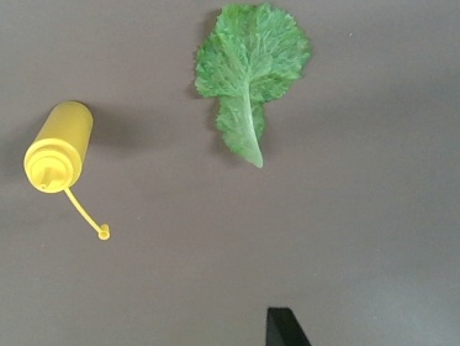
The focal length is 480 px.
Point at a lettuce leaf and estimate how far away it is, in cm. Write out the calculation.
Location: (255, 50)
Opposite edges: (220, 130), (274, 7)
Apparent size = √((274 - 220)² + (130 - 7)²) = 134 px
Real size ≈ 13.9 cm
Distance from the camera = focal length · real size / apparent size = 480 · 13.9 / 134 = 49.8 cm
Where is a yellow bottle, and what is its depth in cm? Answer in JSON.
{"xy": [56, 153], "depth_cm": 38.5}
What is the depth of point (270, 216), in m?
0.58
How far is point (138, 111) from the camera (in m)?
0.53
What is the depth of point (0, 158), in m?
0.54
